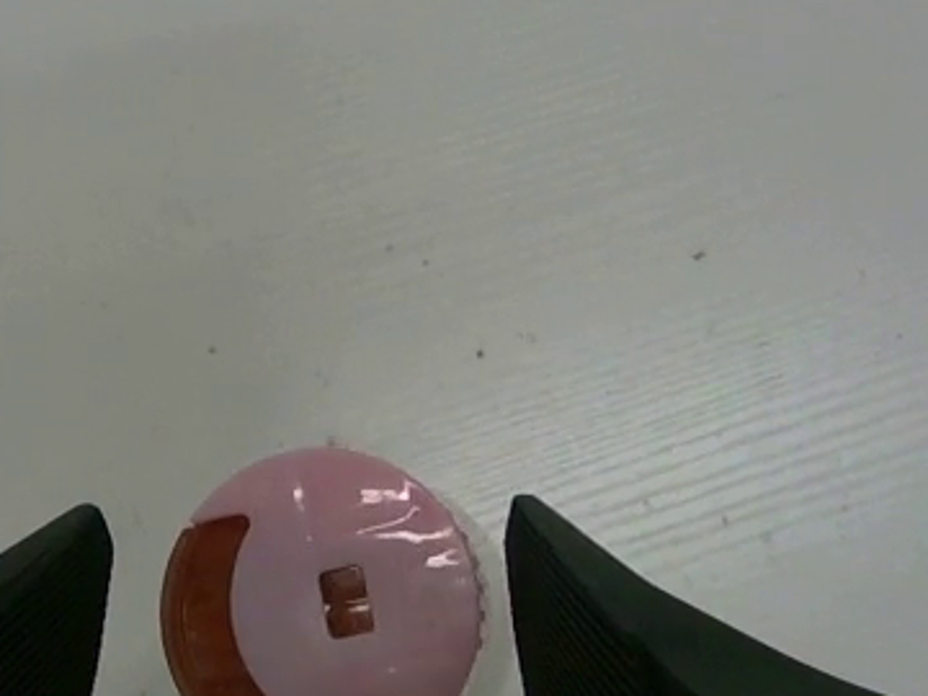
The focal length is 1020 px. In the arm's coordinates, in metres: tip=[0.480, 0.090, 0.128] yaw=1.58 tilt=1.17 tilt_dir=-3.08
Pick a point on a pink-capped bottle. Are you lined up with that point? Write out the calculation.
Pink-capped bottle: pixel (333, 612)
Spot straight below the gripper: (305, 524)
Gap right in the picture: about 0.005 m
Gap up in the picture: about -0.013 m
Picture right, in the arm's axes = (cos(yaw), sin(yaw)) = (cos(1.58), sin(1.58)) = (-0.009, 1.000)
Picture up, in the arm's axes = (-sin(yaw), cos(yaw)) = (-1.000, -0.009)
Move = gap right * picture right + gap up * picture up = 0.005 * (-0.009, 1.000) + (-0.013) * (-1.000, -0.009) = (0.013, 0.005) m
New position = tip + move = (0.480, 0.090) + (0.013, 0.005) = (0.493, 0.095) m
Length of the move = sqrt(0.013^2 + 0.005^2) = 0.014 m
Lined up (within 0.02 m)? 0.014 < 0.02, so yes
